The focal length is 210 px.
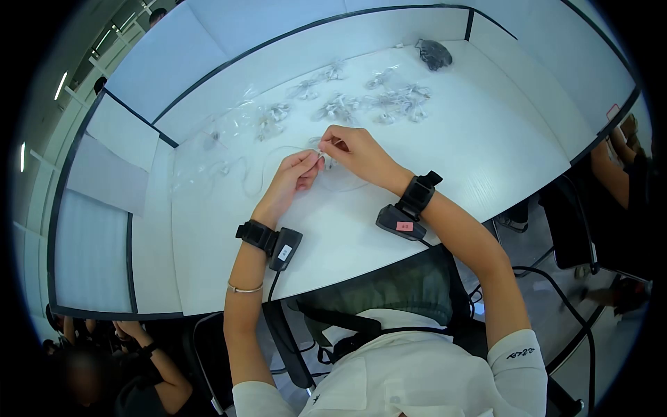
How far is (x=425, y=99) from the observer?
1.209 feet

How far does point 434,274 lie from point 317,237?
265 millimetres

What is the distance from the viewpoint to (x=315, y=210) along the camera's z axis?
0.352 metres

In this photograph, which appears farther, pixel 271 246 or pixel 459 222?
pixel 271 246

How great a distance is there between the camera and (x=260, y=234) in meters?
0.296

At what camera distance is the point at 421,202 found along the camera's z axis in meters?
0.267

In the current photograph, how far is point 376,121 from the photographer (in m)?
0.375

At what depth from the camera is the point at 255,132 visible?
1.374 feet

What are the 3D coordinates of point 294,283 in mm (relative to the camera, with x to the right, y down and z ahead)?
(-69, 121, 323)

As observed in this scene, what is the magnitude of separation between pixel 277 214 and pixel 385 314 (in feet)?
0.866

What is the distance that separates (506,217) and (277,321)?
93.4cm

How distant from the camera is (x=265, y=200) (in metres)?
0.306

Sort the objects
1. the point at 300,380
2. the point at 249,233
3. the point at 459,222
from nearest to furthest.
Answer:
the point at 459,222
the point at 249,233
the point at 300,380

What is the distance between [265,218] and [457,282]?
499mm

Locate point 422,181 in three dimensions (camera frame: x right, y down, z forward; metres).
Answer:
(0.114, -0.035, 0.269)

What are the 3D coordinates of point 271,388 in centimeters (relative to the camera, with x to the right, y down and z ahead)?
(-8.4, 23.4, 19.1)

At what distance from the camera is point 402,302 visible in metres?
0.370

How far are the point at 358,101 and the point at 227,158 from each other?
30.8cm

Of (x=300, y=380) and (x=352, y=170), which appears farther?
(x=300, y=380)

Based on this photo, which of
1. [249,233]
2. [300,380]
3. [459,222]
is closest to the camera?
[459,222]

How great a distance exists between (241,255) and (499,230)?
999 millimetres

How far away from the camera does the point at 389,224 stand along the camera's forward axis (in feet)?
0.924
